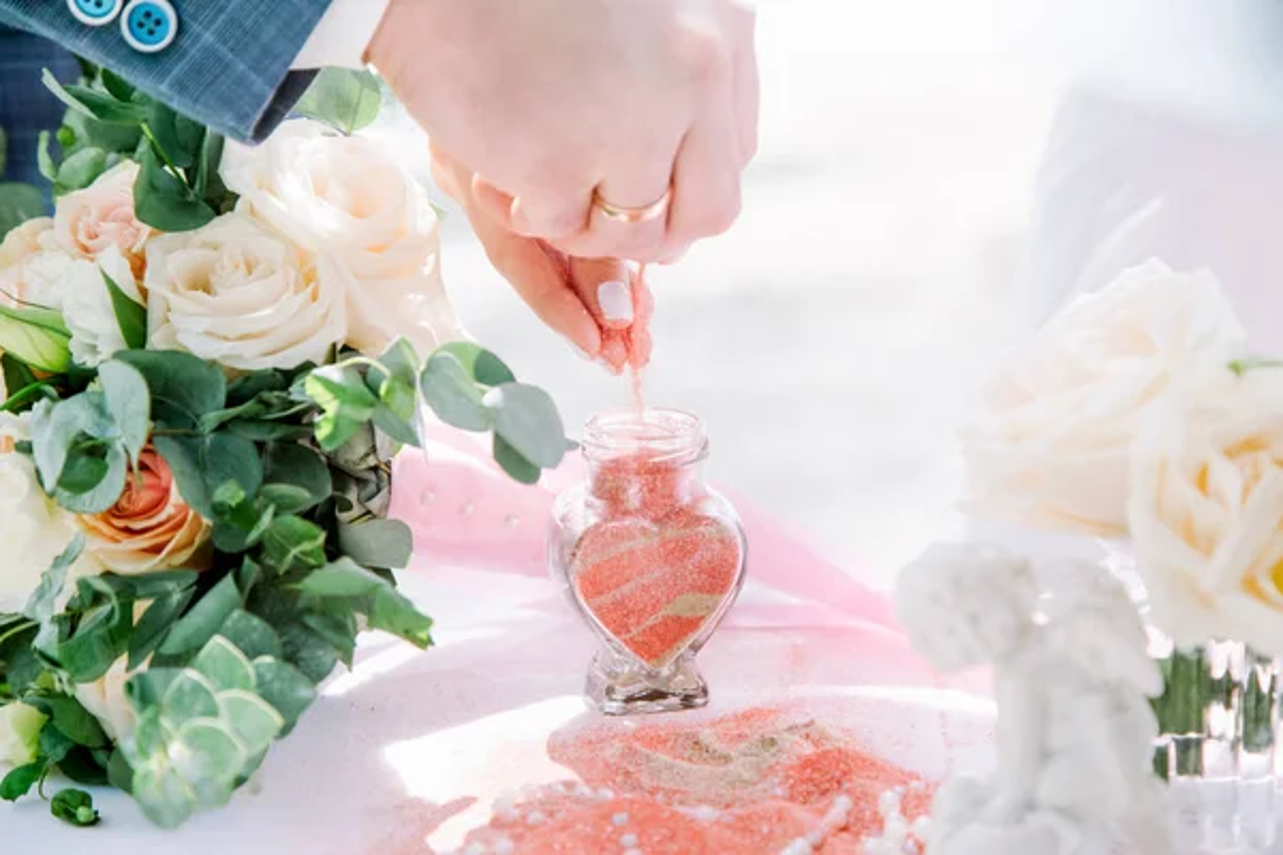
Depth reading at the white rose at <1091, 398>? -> 0.593 meters.
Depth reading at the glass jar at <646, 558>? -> 0.756 meters.
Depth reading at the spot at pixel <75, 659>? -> 0.663 meters.
